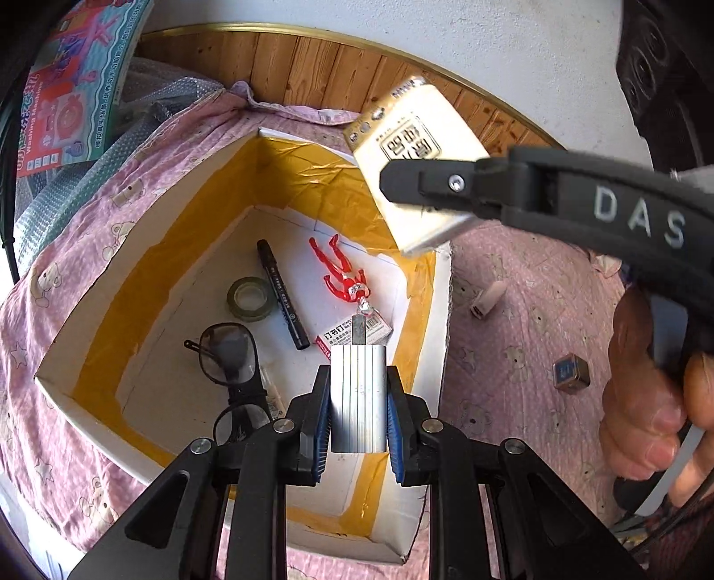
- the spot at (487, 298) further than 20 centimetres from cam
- Yes.
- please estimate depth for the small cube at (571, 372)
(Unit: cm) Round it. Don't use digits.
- Thirty-one centimetres.
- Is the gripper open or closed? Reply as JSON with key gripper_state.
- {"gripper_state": "closed"}
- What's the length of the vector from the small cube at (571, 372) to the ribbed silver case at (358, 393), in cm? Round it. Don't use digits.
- Forty centimetres.
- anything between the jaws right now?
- Yes, a ribbed silver block-like object is between the jaws.
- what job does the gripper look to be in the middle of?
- It seems to be moving small items into or out of a taped white box.
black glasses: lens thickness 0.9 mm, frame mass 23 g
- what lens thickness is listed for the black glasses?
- 0.9 mm
